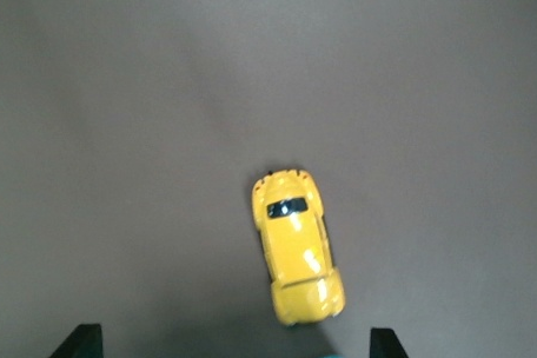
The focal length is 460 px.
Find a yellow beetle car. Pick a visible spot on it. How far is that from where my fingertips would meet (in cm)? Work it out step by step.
Where the fingertips would meet: pixel (240, 337), depth: about 16.4 cm
Yellow beetle car: pixel (297, 246), depth: about 29.1 cm
Forward = object depth - fingertip depth = 29.1 - 16.4 = 12.7 cm
Right of the fingertips: about 2.8 cm
Down from the fingertips: about -1.2 cm
Distance = sqrt(forward^2 + right^2 + down^2) = sqrt(12.7^2 + 2.8^2 + (-1.2)^2) = 13.1 cm
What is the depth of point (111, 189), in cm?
31.6
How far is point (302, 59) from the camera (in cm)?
30.6
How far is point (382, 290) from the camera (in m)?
0.324
